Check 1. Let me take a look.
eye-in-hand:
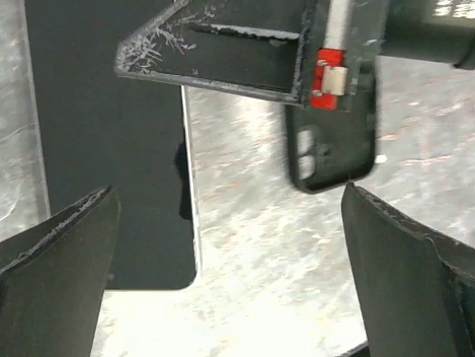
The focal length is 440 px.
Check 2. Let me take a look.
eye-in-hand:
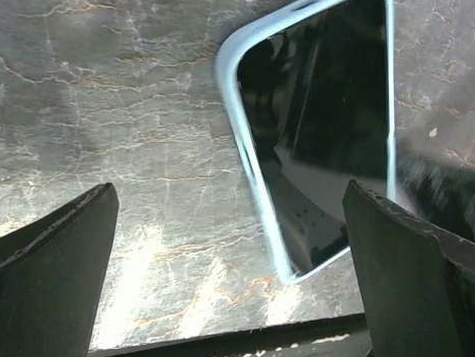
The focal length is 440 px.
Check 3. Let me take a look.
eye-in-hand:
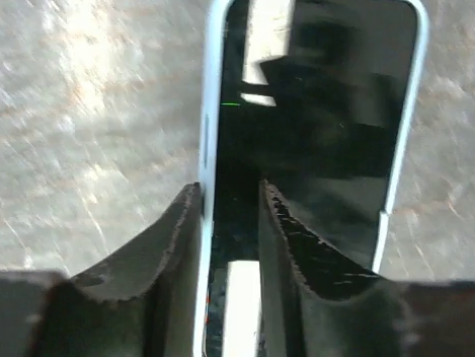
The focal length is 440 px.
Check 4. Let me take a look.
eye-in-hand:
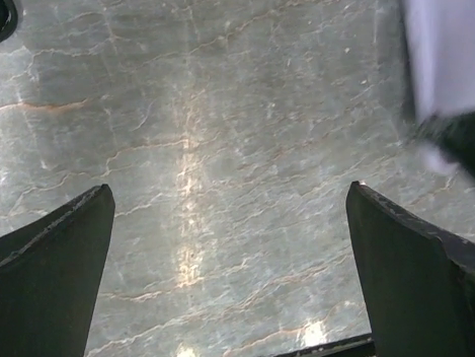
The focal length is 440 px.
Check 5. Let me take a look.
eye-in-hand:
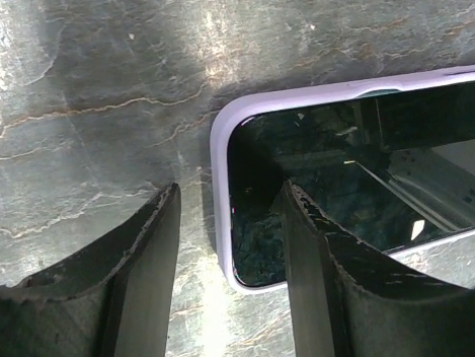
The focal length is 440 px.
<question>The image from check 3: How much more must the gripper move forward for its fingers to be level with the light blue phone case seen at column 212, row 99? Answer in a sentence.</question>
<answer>The forward offset of the light blue phone case seen at column 212, row 99 from the gripper's fingertips along the gripper's axis is 30 mm.</answer>
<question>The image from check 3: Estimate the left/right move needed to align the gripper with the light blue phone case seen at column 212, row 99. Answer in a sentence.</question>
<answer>Centering the tool tip on the light blue phone case seen at column 212, row 99 calls for a sideways translation of 7 mm to the left.</answer>
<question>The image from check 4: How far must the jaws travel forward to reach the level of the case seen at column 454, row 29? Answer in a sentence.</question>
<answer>The forward distance from the fingertips along the gripper's pointing direction to the case seen at column 454, row 29 is 187 mm.</answer>
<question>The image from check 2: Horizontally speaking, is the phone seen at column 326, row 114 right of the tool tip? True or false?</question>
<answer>True</answer>
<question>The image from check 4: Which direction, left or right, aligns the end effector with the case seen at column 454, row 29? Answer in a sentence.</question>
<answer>With respect to the fingers, the case seen at column 454, row 29 is located on the right.</answer>
